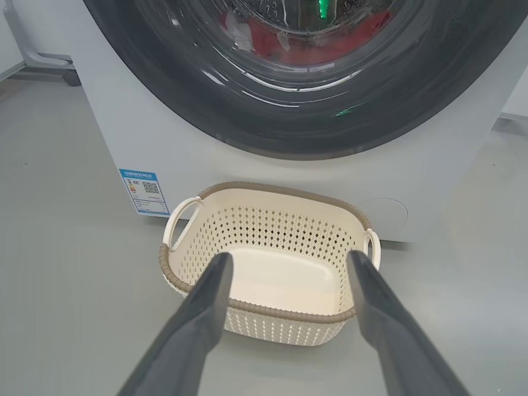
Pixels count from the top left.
distance between the basket located at (274, 192) and the blue sticker located at (144, 191) (inches)	8.4
the blue sticker located at (144, 191) span (inches)	3.4
